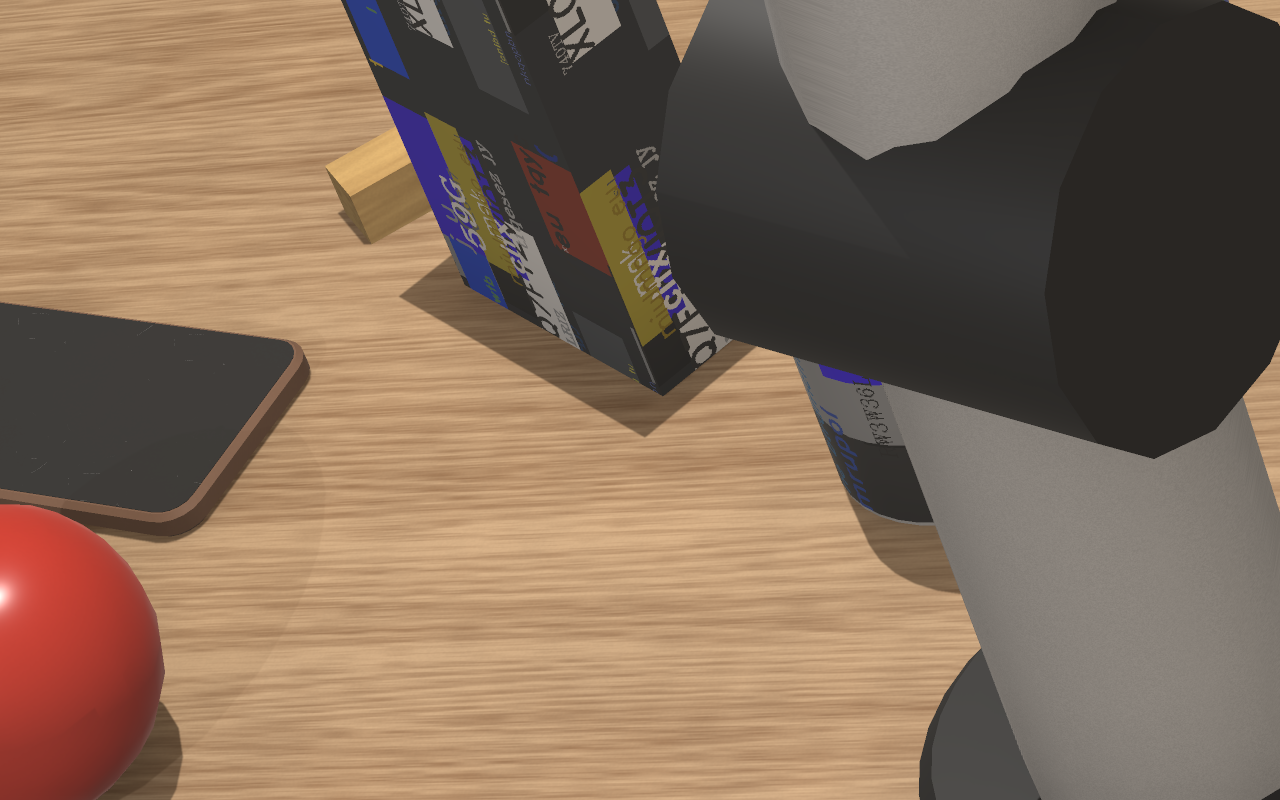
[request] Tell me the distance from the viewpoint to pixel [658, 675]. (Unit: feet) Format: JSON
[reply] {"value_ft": 4.2}
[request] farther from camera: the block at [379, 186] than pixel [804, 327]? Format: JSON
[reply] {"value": true}
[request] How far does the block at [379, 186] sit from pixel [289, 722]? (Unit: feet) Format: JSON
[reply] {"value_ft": 0.6}
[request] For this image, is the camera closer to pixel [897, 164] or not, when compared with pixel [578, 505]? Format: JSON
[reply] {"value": true}
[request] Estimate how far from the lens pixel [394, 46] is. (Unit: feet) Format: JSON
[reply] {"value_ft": 4.5}
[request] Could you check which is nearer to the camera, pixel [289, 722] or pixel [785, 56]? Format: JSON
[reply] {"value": "pixel [785, 56]"}
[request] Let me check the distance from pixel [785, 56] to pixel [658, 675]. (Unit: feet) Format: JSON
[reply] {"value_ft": 0.9}
